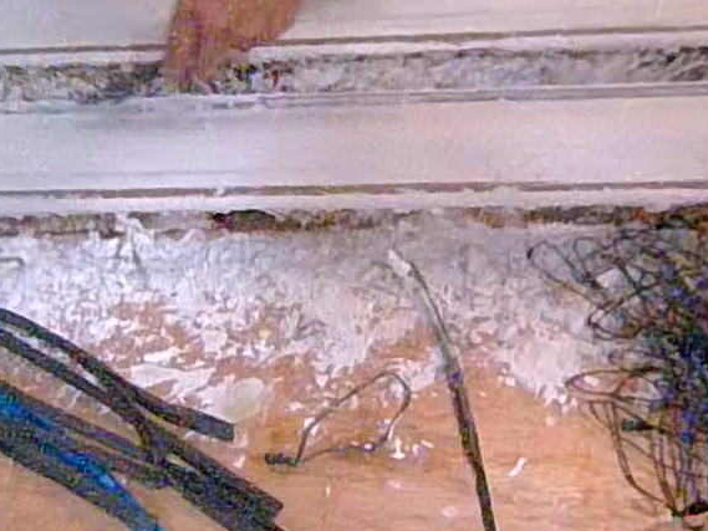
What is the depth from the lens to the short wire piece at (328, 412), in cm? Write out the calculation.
Opposite edges: (271, 469), (408, 384)
Actual span across the view ≈ 10.1 cm
Apparent span = sqrt((408 - 271)^2 + (469 - 384)^2) = 161 px
Focal length ≈ 740 px
Depth = focal length * actual span / apparent span = 740 * 10.1 / 161 = 46.4 cm
